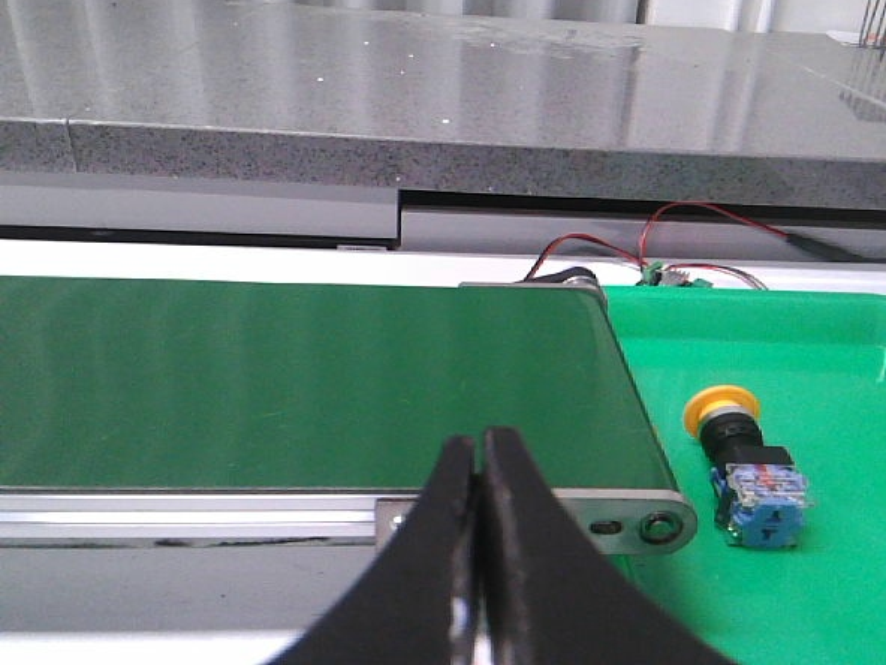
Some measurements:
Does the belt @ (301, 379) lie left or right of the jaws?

left

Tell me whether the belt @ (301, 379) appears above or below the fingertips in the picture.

above

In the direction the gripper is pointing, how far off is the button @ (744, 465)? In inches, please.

around 7.5 in

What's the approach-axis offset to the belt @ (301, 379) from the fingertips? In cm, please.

around 18.3 cm

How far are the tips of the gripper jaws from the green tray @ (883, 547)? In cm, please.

around 29.7 cm

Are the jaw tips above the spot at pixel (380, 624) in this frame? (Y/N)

Y

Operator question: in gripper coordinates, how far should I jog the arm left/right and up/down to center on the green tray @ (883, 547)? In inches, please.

7.1 in to the right; 6.2 in down

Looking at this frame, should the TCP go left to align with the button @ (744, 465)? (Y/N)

N

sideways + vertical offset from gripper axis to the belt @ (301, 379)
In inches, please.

3.1 in to the left; 3.0 in down

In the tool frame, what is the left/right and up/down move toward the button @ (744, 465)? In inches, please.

4.7 in to the right; 4.8 in down

